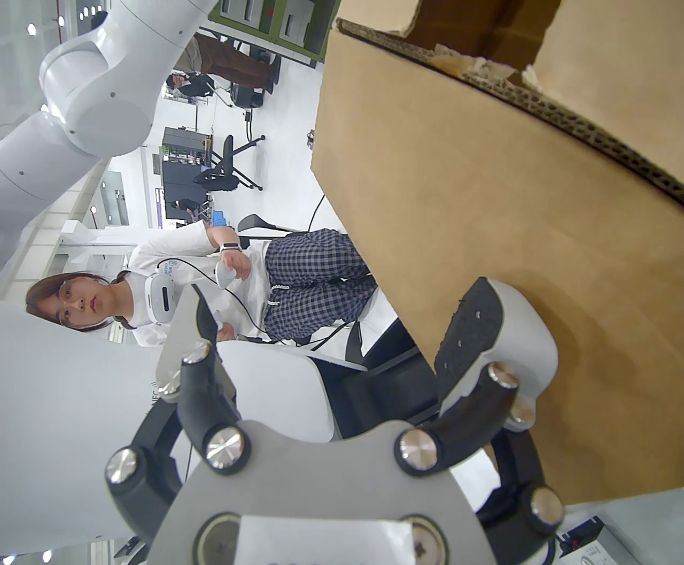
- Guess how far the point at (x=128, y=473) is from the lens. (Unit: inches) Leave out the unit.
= 2.3
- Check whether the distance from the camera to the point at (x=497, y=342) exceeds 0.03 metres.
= yes
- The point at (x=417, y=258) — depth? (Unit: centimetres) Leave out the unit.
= 13.3
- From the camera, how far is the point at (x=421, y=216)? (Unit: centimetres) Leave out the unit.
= 12.6
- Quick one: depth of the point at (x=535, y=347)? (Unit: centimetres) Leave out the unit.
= 7.0
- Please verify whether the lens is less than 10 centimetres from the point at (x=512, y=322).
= yes
